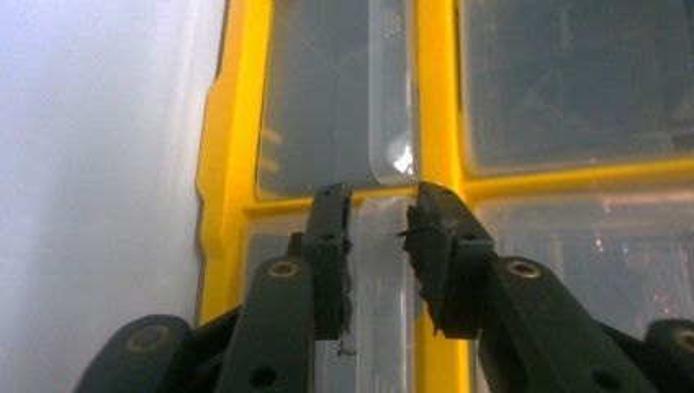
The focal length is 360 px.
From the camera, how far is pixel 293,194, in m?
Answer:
0.150 metres.
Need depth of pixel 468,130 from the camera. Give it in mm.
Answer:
It's 116 millimetres away.
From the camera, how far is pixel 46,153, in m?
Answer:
Estimated at 0.120 metres.
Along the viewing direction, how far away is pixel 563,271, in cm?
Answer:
Maybe 9.3 centimetres.
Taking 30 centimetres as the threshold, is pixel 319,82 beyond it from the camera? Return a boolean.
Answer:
False
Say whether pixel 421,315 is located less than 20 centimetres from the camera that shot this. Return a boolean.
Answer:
True
